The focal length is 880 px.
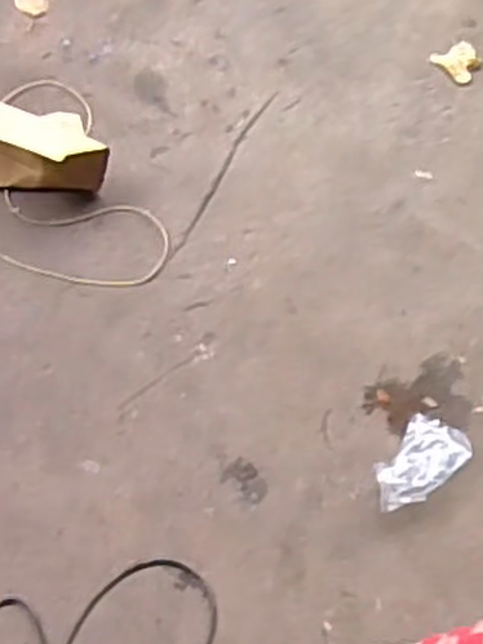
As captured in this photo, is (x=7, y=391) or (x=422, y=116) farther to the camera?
(x=422, y=116)

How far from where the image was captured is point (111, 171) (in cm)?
150.5

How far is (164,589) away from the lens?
1.302 m

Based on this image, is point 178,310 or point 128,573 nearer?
point 128,573

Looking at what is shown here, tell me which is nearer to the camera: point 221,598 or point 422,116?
point 221,598

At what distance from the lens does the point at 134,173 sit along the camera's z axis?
151.5cm

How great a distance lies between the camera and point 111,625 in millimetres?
1280

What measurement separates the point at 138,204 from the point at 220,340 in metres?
0.281

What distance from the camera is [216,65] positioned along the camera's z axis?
1619 millimetres

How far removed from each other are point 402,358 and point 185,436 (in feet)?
1.222

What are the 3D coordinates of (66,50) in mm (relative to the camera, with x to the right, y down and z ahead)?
(-325, -501, 1613)

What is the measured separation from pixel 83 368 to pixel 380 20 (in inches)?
33.48

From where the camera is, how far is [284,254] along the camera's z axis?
148.6 cm

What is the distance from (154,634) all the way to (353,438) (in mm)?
424

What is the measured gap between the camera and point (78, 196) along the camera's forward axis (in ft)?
4.906

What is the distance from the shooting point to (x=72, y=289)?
146.3 cm

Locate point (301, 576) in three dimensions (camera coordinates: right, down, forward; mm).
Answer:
(89, 384, 1334)

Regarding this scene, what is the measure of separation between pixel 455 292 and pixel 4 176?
0.788m

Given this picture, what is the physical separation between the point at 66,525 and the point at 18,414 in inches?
7.52

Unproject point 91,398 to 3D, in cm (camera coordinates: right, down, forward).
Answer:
(-24.3, 12.3, 140.3)

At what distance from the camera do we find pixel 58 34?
1629mm
